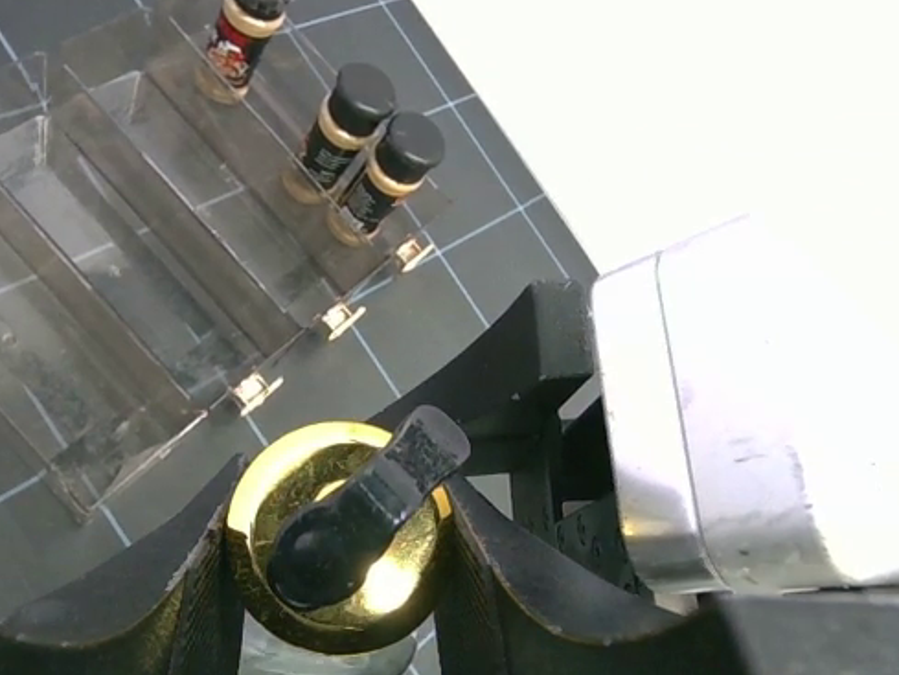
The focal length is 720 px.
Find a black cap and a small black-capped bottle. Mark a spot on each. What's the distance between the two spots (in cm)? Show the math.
Black cap: at (412, 148), depth ≈ 44.5 cm
Small black-capped bottle: at (359, 102), depth ≈ 43.9 cm
Difference across the image ≈ 4.2 cm
Depth difference = 44.5 - 43.9 = 0.6 cm
Total distance = sqrt(difference across the image^2 + depth difference^2) = sqrt(4.2^2 + 0.6^2) = 4.2 cm
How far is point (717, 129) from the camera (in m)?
0.572
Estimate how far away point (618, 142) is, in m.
0.638
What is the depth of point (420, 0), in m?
0.649
